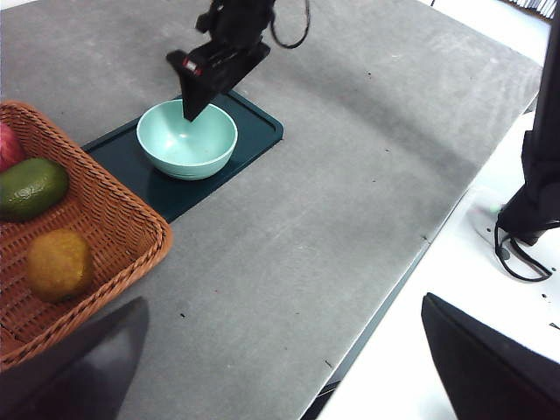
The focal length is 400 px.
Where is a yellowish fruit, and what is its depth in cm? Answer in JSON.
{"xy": [58, 263], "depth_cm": 36.9}
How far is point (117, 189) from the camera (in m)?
0.418
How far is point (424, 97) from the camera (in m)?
0.724
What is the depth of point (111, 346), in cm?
10.1
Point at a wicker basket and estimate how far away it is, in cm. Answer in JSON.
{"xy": [115, 227], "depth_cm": 43.6}
